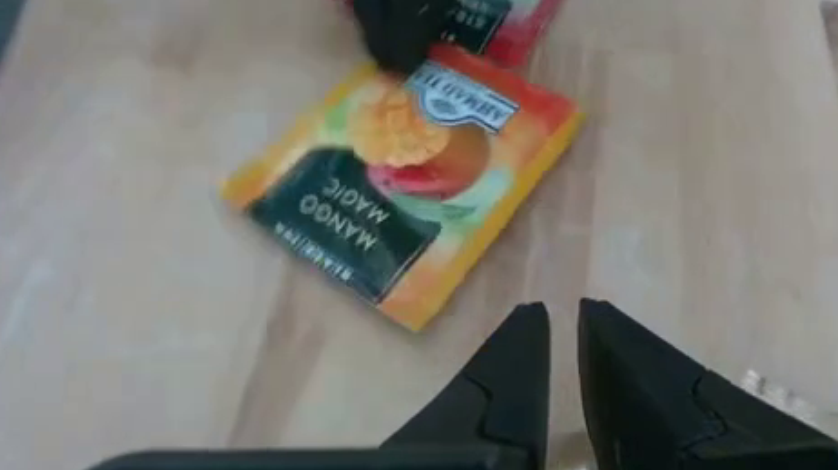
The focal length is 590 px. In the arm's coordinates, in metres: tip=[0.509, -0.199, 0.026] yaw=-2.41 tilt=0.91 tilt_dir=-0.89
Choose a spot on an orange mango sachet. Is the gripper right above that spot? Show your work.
Orange mango sachet: at (409, 189)
Going straight down, the gripper lands at: (542, 357)
Offset right in the picture ~ -0.033 m
Offset up in the picture ~ 0.040 m
Picture right, in the arm's axes = (cos(yaw), sin(yaw)) = (cos(-2.41), sin(-2.41)) = (-0.744, -0.668)
Picture up, in the arm's axes = (-sin(yaw), cos(yaw)) = (0.668, -0.744)
Move = offset right * picture right + offset up * picture up = -0.033 * (-0.744, -0.668) + 0.040 * (0.668, -0.744) = (0.051, -0.008) m
New position = tip + move = (0.509, -0.199) + (0.051, -0.008) = (0.560, -0.207) m
Length of the move = sqrt(0.051**2 + (-0.008)**2) = 0.052 m
Lined up (within 0.02 m)? 0.052 >= 0.02, so no
